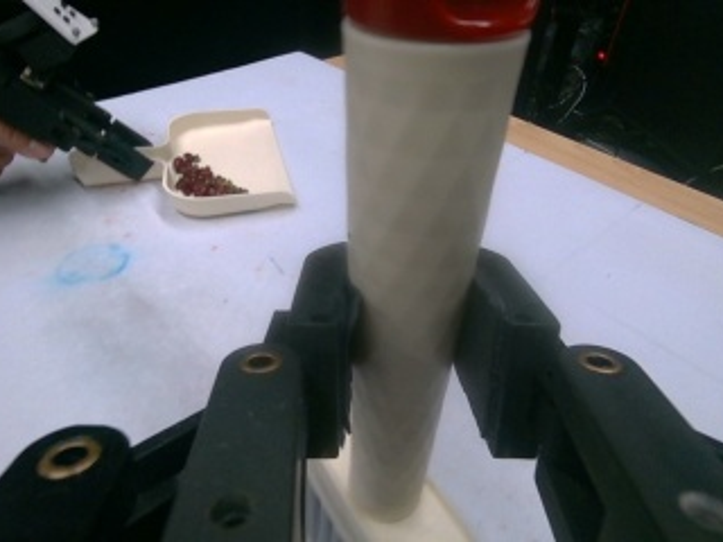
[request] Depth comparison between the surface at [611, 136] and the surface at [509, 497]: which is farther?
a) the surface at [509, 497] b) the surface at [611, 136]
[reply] b
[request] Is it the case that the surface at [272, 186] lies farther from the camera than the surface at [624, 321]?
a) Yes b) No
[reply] a
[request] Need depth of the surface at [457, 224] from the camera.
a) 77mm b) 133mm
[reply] a
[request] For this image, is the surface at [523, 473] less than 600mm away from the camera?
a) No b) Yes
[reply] b
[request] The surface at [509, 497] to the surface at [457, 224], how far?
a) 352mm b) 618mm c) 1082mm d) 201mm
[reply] d
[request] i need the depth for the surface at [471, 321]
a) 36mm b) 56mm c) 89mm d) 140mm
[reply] c
